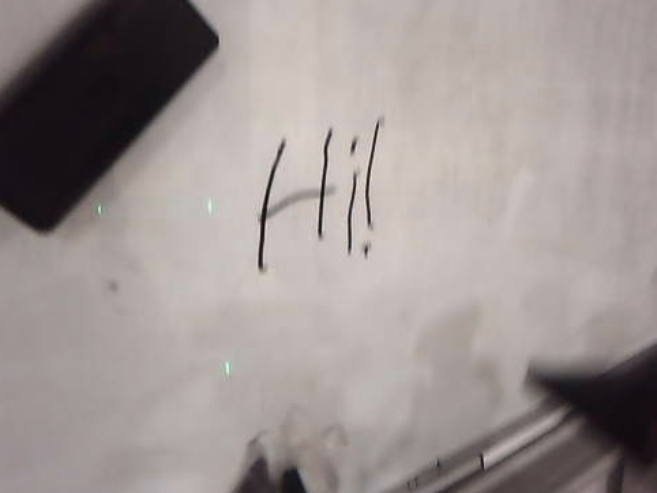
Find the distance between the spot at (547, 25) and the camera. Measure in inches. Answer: 19.2 inches
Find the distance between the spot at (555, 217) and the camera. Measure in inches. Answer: 22.3 inches
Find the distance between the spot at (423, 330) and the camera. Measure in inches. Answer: 19.3 inches
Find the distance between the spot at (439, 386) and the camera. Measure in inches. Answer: 20.6 inches
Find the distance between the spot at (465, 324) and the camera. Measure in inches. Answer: 20.6 inches
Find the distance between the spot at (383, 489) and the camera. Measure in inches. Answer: 20.1 inches
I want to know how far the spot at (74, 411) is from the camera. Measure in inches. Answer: 12.8 inches
